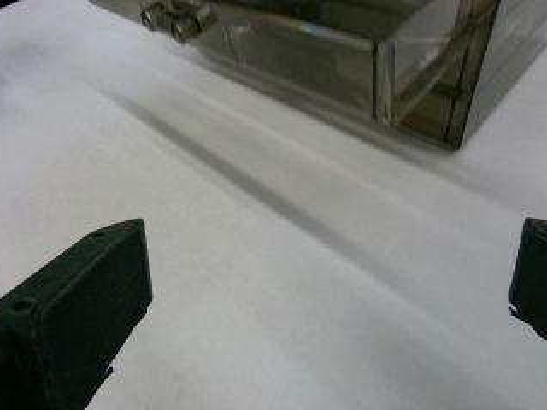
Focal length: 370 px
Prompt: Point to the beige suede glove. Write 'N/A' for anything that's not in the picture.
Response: N/A

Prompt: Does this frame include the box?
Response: Yes

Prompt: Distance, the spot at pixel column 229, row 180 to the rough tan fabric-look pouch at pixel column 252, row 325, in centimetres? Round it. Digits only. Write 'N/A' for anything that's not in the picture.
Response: N/A

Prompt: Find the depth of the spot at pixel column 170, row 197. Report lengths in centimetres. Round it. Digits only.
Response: 22

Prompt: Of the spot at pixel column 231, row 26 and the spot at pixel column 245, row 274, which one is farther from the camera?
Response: spot at pixel column 245, row 274

